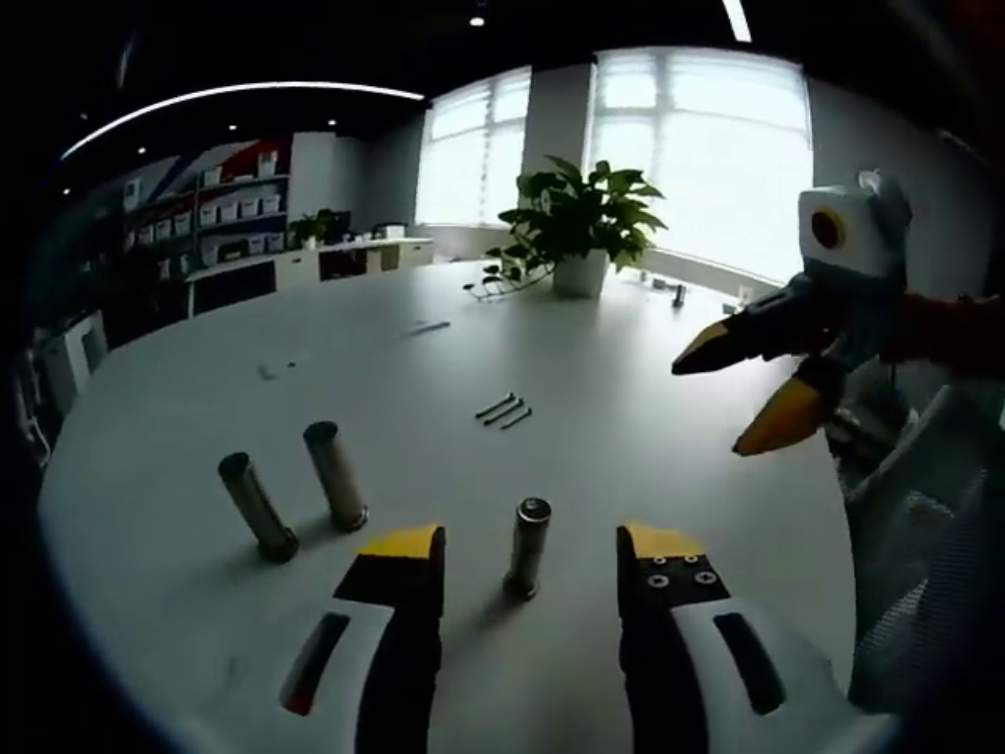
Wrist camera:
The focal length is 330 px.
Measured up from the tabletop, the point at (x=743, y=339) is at 0.117 m.
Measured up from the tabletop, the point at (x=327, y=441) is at 0.064 m.
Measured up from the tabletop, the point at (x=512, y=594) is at 0.000 m.
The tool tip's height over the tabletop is 0.058 m.
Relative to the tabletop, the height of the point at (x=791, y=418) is 0.106 m.
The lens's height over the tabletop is 0.162 m.
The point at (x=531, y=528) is 0.060 m above the tabletop.
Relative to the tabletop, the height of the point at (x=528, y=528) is 0.059 m.
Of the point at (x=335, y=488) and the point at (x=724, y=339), the point at (x=335, y=488) is lower.
